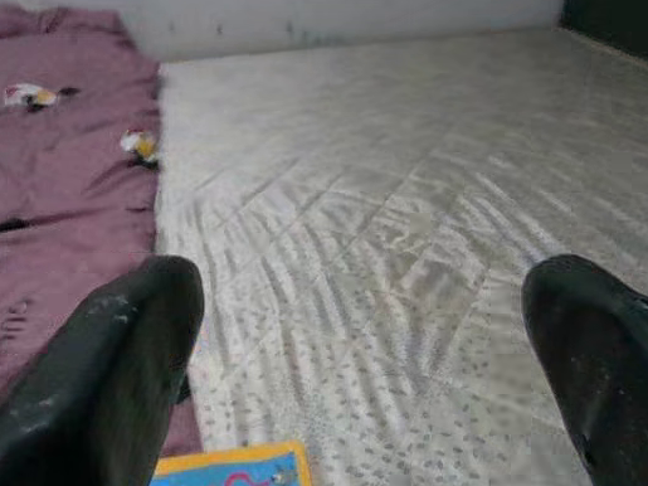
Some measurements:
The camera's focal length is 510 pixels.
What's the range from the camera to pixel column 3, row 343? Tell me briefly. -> Pixel column 3, row 343 sits about 20.3 inches away.
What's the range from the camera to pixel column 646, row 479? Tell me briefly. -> Pixel column 646, row 479 sits about 2.6 inches away.
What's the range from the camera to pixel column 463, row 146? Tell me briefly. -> Pixel column 463, row 146 sits about 35.9 inches away.
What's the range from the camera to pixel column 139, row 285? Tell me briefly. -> Pixel column 139, row 285 sits about 3.2 inches away.
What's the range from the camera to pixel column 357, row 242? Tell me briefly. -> Pixel column 357, row 242 sits about 27.2 inches away.
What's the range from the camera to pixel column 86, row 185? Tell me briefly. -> Pixel column 86, row 185 sits about 29.9 inches away.
